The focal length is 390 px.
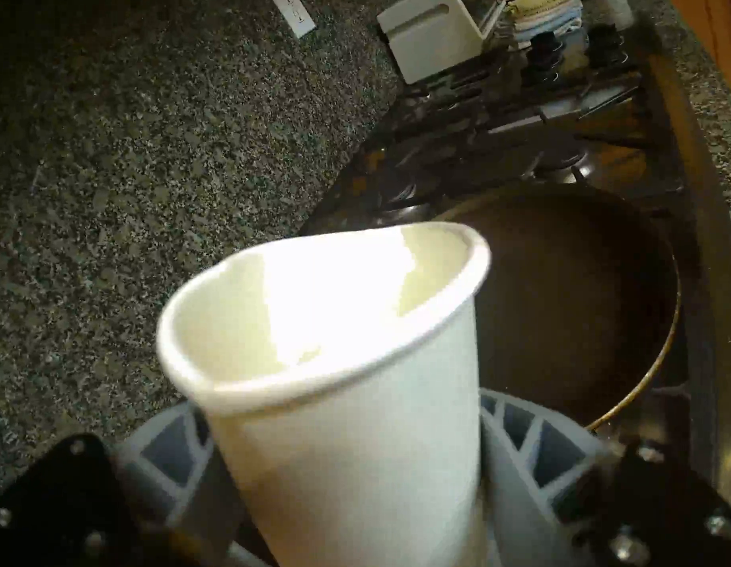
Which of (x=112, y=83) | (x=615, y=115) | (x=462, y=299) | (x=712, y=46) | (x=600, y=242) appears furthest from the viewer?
(x=712, y=46)

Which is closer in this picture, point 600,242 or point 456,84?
point 600,242

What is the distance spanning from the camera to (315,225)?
1.871 ft

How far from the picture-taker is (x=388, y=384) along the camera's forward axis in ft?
0.206

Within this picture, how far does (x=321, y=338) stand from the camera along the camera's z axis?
0.378 ft

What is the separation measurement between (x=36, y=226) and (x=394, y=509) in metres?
0.486

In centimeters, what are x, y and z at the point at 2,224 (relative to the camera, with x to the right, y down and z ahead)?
(-38.4, -6.1, 34.6)

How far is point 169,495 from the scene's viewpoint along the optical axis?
68 mm

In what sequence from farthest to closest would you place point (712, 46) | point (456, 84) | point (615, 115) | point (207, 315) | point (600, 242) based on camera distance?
point (712, 46)
point (456, 84)
point (615, 115)
point (600, 242)
point (207, 315)

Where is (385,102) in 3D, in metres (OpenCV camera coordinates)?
(0.049, -0.429, 0.894)

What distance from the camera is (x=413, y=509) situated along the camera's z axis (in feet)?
0.243

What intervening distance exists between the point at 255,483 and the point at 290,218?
0.610m

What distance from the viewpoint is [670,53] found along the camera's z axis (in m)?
0.443

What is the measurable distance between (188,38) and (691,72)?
2.243ft

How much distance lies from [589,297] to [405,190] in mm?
319

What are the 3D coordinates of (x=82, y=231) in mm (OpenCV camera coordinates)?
(-328, -60, 412)

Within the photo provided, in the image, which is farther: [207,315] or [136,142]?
[136,142]

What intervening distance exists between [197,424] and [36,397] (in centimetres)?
42.6

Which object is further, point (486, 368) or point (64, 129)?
point (64, 129)

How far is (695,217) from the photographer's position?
23.5 cm

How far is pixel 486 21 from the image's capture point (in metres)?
0.854

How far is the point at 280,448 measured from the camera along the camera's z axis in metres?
0.065

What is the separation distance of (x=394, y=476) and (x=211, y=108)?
610mm
